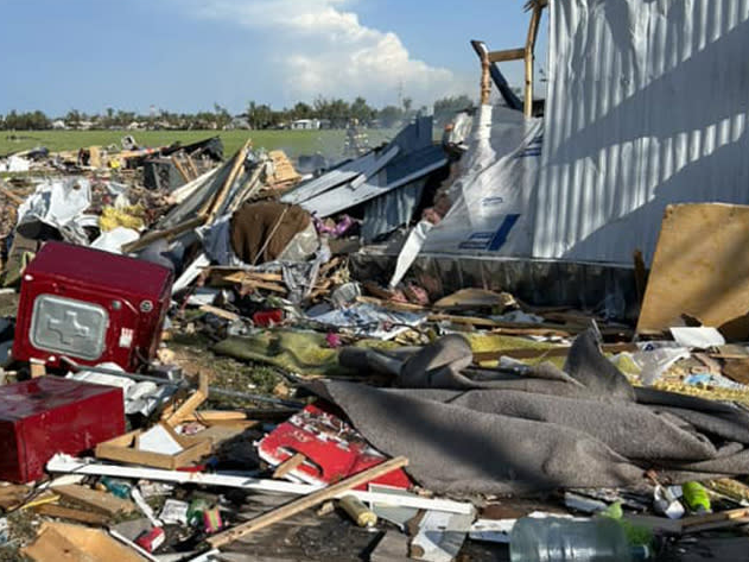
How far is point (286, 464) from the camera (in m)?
4.22
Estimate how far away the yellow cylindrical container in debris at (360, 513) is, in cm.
398.4
